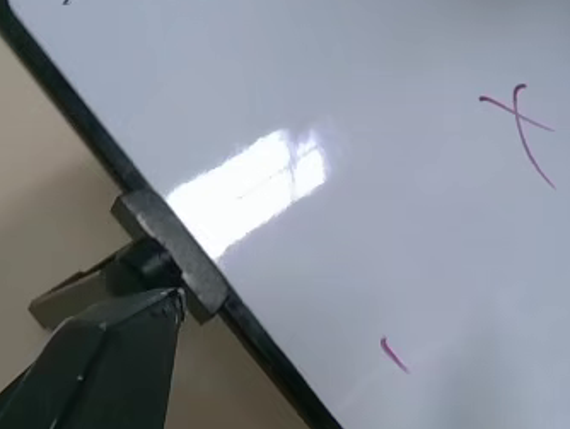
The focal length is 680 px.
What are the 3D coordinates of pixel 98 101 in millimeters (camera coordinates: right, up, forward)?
(-42, 25, 158)

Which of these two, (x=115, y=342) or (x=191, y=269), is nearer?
(x=115, y=342)

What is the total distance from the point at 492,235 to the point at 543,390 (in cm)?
4.6

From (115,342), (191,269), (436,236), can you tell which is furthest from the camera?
(436,236)

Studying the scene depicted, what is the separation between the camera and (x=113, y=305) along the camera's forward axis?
9.2 cm

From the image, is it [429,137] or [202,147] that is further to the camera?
[429,137]

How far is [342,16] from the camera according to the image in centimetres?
19.9

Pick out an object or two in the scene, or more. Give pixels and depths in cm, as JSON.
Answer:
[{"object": "little side knob", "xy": [156, 262], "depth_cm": 14.4}, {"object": "short tick", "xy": [389, 352], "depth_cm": 16.4}]

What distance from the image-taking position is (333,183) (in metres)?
0.176

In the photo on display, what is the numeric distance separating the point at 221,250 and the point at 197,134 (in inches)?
1.15

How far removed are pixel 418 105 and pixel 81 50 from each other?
0.094m

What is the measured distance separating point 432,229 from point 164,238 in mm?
75

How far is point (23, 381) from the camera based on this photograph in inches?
2.78

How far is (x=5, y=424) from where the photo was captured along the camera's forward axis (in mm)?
65

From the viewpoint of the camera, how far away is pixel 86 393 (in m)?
0.069

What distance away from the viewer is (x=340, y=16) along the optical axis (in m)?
0.199

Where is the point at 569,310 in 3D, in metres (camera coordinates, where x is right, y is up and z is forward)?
(0.085, -0.029, 0.193)

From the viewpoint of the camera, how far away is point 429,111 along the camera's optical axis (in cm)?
20.0
